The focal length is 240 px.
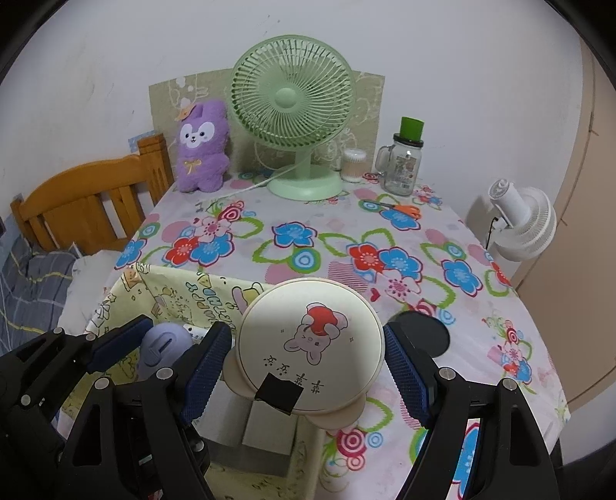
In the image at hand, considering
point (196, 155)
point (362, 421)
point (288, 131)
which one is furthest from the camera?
point (196, 155)

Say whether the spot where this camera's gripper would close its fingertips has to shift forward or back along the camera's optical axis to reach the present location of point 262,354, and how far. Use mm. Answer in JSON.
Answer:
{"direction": "back", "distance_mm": 26}

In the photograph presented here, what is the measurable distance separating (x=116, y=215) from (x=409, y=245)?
2.750 feet

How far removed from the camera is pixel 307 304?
121 millimetres

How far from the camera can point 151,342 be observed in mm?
119

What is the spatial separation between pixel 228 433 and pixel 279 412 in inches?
1.79

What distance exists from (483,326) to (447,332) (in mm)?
86

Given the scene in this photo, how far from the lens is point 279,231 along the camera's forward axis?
0.386 metres

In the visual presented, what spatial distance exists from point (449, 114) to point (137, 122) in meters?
0.863

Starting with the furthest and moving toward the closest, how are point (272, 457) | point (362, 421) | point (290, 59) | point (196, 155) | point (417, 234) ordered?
point (196, 155)
point (417, 234)
point (290, 59)
point (362, 421)
point (272, 457)

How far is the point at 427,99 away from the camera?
462 mm

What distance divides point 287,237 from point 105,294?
31.5cm

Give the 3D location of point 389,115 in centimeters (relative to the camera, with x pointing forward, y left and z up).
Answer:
(50.3, -21.8, 38.6)

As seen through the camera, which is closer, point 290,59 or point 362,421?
point 362,421

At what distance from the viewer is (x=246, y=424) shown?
0.502ft

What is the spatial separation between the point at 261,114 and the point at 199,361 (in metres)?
0.375

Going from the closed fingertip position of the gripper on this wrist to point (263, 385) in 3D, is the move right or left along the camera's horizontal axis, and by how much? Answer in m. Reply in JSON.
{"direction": "left", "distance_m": 0.020}

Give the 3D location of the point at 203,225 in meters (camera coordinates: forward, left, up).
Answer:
(0.397, 0.185, 0.069)

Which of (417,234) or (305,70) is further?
(417,234)

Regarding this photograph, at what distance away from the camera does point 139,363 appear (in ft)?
0.352

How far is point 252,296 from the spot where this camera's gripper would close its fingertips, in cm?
6.6

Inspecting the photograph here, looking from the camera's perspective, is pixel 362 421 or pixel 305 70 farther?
pixel 305 70

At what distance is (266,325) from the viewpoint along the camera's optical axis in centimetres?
11.3

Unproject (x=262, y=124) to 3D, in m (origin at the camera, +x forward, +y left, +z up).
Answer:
(0.344, 0.072, 0.233)

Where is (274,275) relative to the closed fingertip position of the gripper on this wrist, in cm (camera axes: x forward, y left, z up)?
(18.6, 4.3, 1.9)

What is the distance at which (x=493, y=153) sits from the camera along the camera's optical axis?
0.554 metres

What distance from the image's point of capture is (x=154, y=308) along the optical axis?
0.685ft
